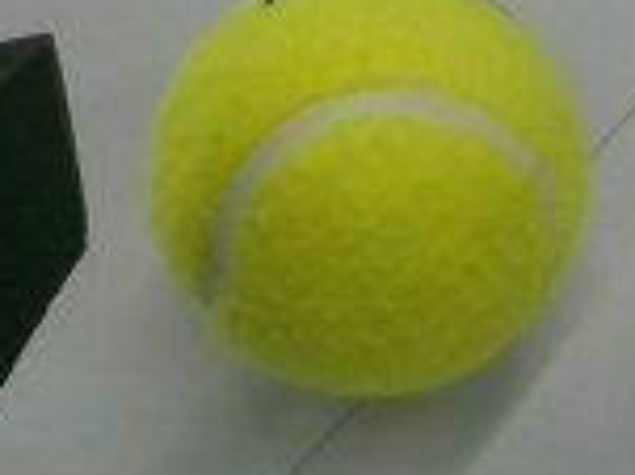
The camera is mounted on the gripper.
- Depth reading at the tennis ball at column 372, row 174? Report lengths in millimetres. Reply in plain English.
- It's 112 millimetres away.
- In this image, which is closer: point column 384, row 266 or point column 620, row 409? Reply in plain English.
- It looks like point column 384, row 266 is nearer.
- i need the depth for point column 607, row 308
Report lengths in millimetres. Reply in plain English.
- Its depth is about 167 millimetres.
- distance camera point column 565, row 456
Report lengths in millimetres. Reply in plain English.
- Its depth is about 160 millimetres.
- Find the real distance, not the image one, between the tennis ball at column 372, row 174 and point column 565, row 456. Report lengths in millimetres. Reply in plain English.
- They're about 76 millimetres apart.
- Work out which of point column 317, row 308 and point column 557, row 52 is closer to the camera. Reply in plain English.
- Point column 317, row 308 sits closer.
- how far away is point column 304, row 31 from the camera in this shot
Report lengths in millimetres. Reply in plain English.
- 119 millimetres from the camera.
